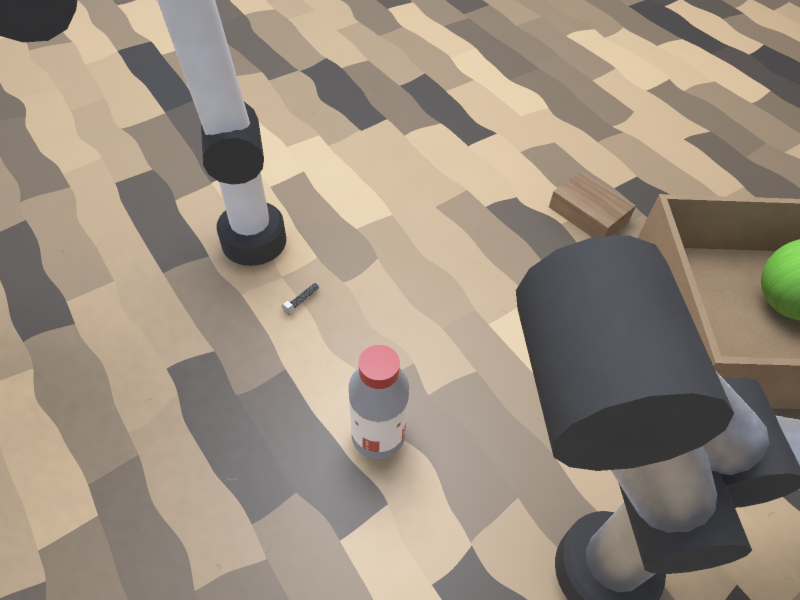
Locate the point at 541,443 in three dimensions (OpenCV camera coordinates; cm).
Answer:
(12.4, 12.6, 55.2)

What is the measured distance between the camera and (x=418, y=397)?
22.65 inches

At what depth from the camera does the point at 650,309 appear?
19.8 centimetres

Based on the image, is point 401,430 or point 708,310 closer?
point 401,430

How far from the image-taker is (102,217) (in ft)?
2.287

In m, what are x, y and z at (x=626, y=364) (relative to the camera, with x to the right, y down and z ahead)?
(0.068, 0.019, 0.188)

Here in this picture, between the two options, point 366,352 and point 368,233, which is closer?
point 366,352

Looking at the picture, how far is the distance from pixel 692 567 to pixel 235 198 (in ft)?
1.558

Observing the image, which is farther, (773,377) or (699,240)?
(699,240)

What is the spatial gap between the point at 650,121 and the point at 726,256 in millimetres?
240

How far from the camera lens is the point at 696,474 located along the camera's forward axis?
278mm

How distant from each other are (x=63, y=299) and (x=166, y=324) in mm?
111

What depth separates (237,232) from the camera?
2.104 ft

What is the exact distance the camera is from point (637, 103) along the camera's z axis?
0.857 metres

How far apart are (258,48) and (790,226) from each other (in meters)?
0.720

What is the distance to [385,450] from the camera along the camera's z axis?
52.6 centimetres

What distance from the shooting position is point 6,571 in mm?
475

